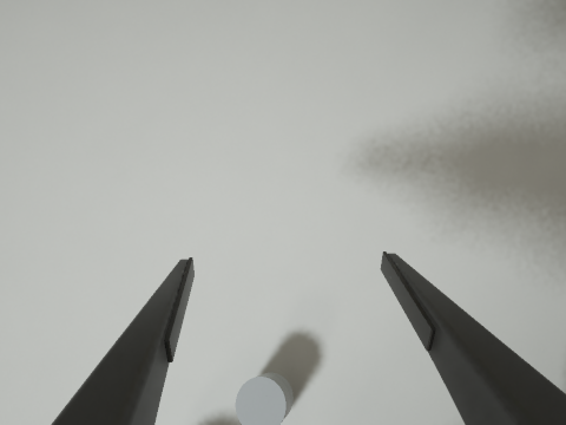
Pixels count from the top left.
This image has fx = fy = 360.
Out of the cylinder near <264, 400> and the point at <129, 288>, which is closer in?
cylinder near <264, 400>
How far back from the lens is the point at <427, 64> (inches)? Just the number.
9.5
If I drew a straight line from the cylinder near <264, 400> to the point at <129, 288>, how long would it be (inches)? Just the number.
4.3
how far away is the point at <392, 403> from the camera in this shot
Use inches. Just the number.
7.0
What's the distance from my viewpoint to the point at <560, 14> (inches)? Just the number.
9.3
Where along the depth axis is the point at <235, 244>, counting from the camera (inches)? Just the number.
8.6
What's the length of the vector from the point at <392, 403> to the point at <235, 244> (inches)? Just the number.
4.6
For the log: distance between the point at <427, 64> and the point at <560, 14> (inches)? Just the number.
3.5
